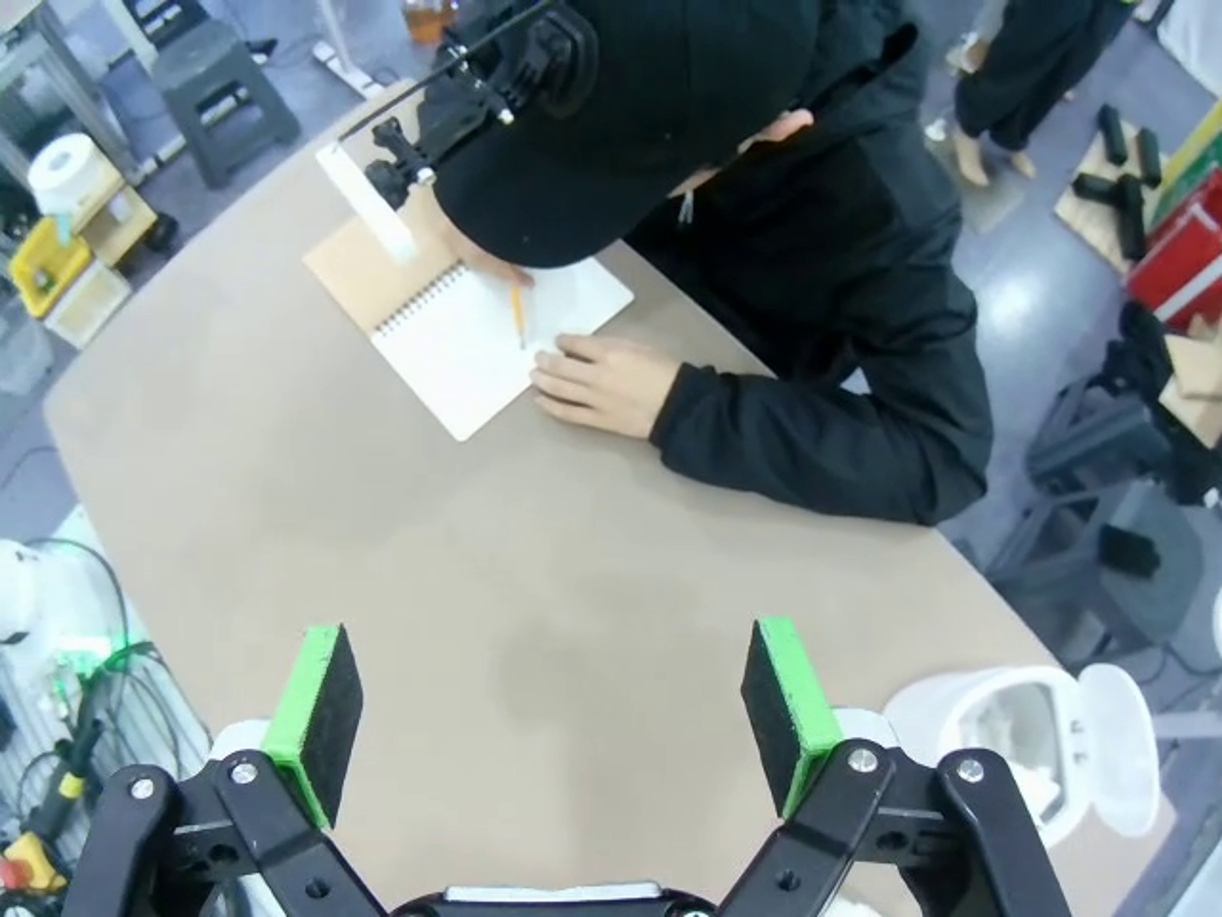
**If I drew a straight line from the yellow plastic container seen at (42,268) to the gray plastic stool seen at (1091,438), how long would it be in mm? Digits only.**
2792

